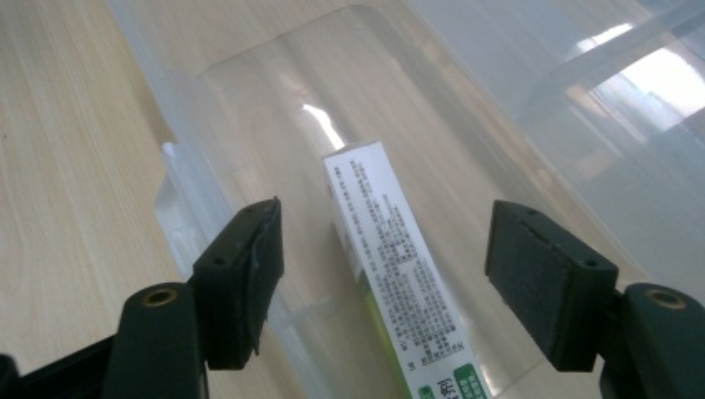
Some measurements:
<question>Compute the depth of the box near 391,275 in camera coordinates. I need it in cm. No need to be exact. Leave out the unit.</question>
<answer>14</answer>
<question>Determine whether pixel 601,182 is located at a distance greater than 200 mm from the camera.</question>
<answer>Yes</answer>
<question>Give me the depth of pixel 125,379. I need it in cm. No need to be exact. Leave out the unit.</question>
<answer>5</answer>
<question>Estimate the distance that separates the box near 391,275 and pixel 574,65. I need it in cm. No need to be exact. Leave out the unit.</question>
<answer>27</answer>
